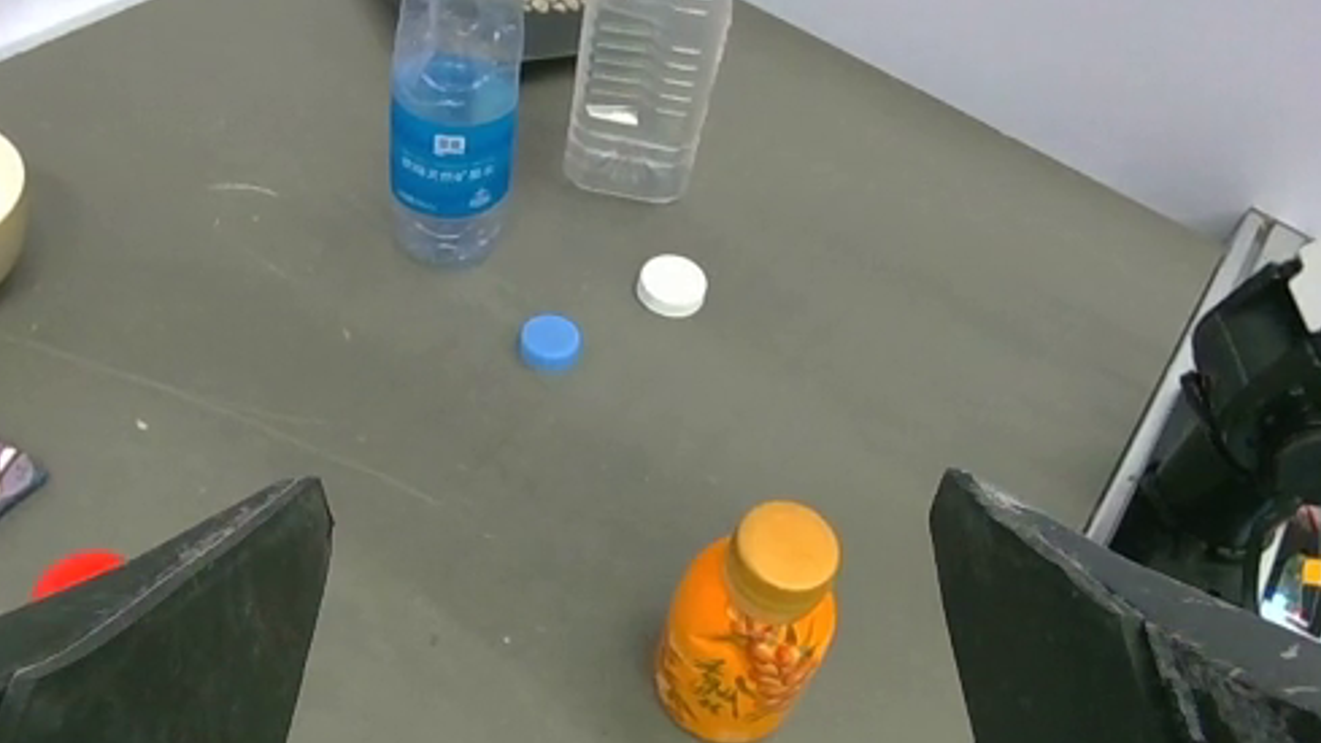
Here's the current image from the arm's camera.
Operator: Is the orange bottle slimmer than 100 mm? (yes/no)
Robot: Yes.
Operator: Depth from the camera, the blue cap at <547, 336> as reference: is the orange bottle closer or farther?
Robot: closer
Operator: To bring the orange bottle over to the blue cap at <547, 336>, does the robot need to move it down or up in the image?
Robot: up
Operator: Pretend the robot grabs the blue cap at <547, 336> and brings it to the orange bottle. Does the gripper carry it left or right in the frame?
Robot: right
